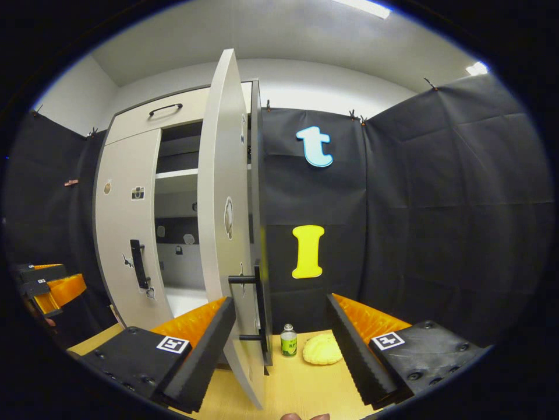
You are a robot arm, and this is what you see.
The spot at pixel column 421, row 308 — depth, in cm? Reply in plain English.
From the viewpoint of this photo, the spot at pixel column 421, row 308 is 23.5 cm away.

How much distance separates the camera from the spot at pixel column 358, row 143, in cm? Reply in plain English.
The spot at pixel column 358, row 143 has a depth from the camera of 45.7 cm.

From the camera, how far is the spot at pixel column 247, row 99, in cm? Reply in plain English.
The spot at pixel column 247, row 99 appears at a camera distance of 18.1 cm.

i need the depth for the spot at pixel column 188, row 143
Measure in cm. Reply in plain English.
The distance from the camera to the spot at pixel column 188, row 143 is 23.9 cm.

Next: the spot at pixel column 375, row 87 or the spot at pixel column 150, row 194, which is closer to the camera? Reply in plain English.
Comparing how far the spot at pixel column 375, row 87 and the spot at pixel column 150, row 194 are from the camera, the nearer is the spot at pixel column 150, row 194.

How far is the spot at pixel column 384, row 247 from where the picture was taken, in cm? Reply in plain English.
The spot at pixel column 384, row 247 has a depth from the camera of 36.8 cm.

